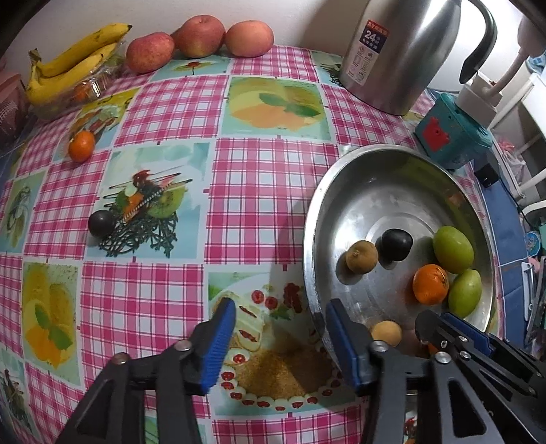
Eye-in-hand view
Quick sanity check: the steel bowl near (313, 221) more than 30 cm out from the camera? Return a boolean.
false
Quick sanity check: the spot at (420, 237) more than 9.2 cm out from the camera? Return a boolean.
true
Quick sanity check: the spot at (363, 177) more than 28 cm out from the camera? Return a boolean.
false
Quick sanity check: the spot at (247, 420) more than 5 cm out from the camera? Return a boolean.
true
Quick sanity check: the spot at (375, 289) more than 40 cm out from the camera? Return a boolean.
false
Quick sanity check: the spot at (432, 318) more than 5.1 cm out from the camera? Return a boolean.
true
